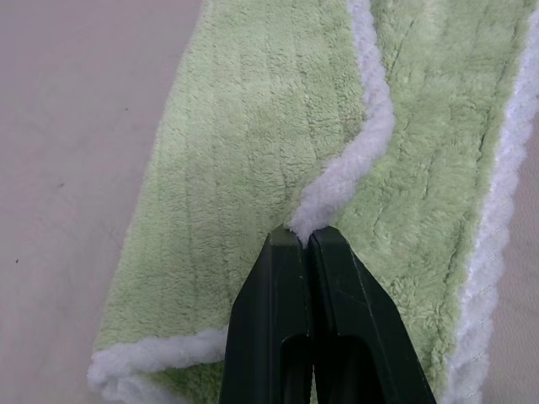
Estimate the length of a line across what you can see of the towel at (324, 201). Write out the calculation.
Actual size ~ 12.1 cm
Opposite edges: (138, 201), (511, 201)
Size in the image = 511 - 138 = 373 px
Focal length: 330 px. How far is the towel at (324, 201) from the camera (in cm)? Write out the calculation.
Depth = focal length * actual size / size in the image = 330 * 12.1 / 373 = 10.7 cm
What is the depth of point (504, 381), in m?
0.085
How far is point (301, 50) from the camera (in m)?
0.132
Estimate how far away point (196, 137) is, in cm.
12.4
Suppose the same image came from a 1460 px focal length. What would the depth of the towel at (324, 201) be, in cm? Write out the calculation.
Depth = focal length * actual size / size in the image = 1460 * 12.1 / 373 = 47.4 cm
